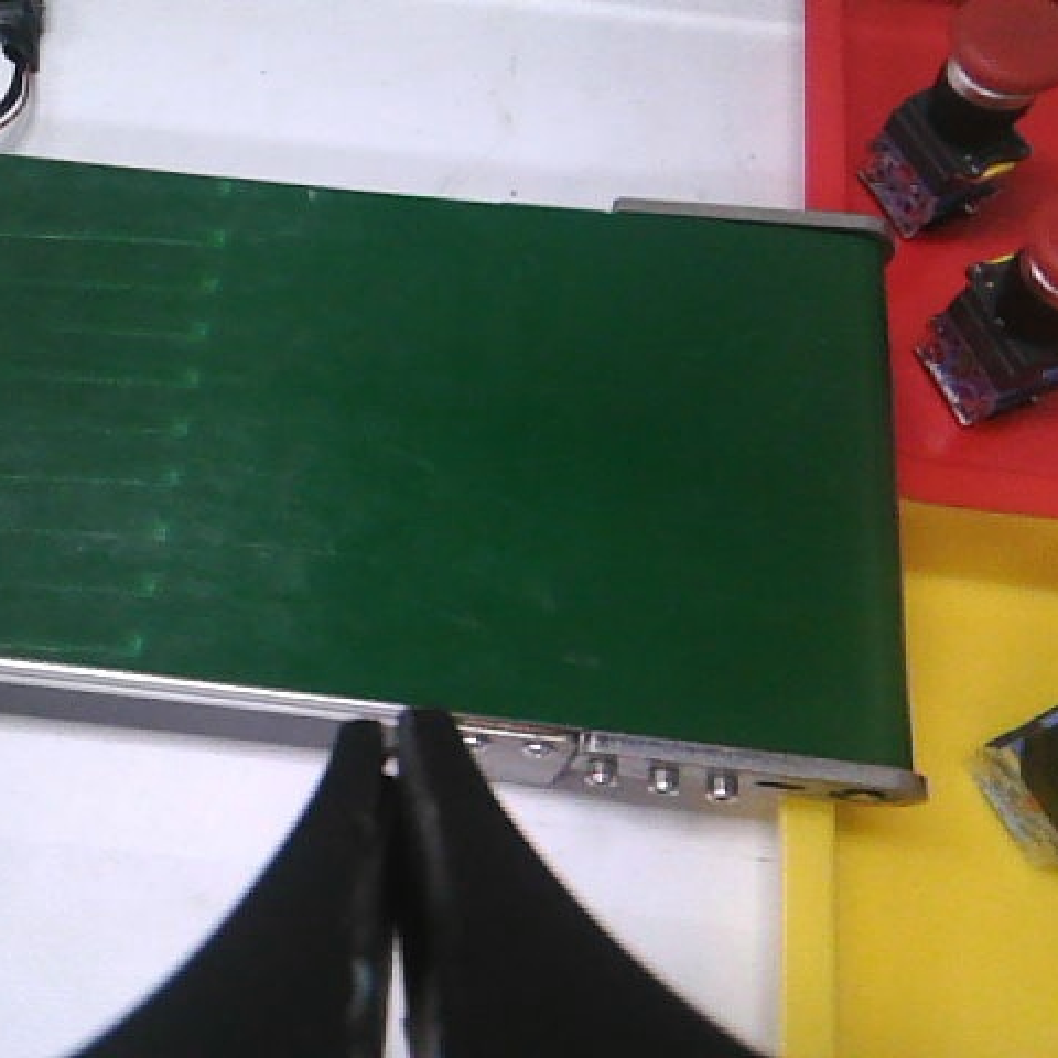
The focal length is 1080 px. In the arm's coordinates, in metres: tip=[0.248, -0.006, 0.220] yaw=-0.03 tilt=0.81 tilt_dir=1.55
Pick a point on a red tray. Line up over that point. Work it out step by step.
Red tray: pixel (1032, 461)
Going straight down, the gripper lands at: (429, 918)
Offset right in the picture: about 0.195 m
Offset up in the picture: about 0.139 m
Picture right, in the arm's axes = (cos(yaw), sin(yaw)) = (cos(-0.03), sin(-0.03)) = (1.000, -0.030)
Picture up, in the arm's axes = (-sin(yaw), cos(yaw)) = (0.030, 1.000)
Move = offset right * picture right + offset up * picture up = 0.195 * (1.000, -0.030) + 0.139 * (0.030, 1.000) = (0.199, 0.133) m
Target = tip + move = (0.248, -0.006) + (0.199, 0.133) = (0.447, 0.127) m
Distance to move = sqrt(0.199^2 + 0.133^2) = 0.239 m
Lined up already (within 0.02 m)? 0.239 >= 0.02, so no
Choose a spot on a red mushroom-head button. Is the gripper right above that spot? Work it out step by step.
Red mushroom-head button: pixel (1019, 45)
Going straight down, the gripper lands at: (429, 918)
Offset right in the picture: about 0.179 m
Offset up in the picture: about 0.234 m
Picture right, in the arm's axes = (cos(yaw), sin(yaw)) = (cos(-0.03), sin(-0.03)) = (1.000, -0.030)
Picture up, in the arm's axes = (-sin(yaw), cos(yaw)) = (0.030, 1.000)
Move = offset right * picture right + offset up * picture up = 0.179 * (1.000, -0.030) + 0.234 * (0.030, 1.000) = (0.186, 0.229) m
Target = tip + move = (0.248, -0.006) + (0.186, 0.229) = (0.434, 0.223) m
Distance to move = sqrt(0.186^2 + 0.229^2) = 0.295 m
Lined up (within 0.02 m)? 0.295 >= 0.02, so no
